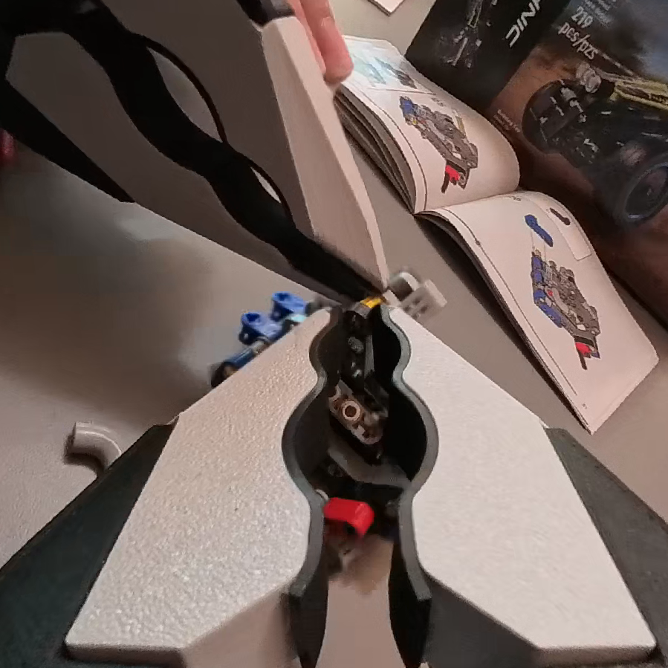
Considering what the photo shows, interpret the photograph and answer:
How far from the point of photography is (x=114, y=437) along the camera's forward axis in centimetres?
15.6

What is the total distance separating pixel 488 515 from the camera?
77 mm

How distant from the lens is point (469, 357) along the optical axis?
25.4cm

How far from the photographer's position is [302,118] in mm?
132

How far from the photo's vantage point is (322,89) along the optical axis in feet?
0.45

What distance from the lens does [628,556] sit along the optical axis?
0.07m

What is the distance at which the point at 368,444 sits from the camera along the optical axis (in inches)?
6.22

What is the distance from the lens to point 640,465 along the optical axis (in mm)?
267

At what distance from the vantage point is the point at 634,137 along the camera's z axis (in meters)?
0.33
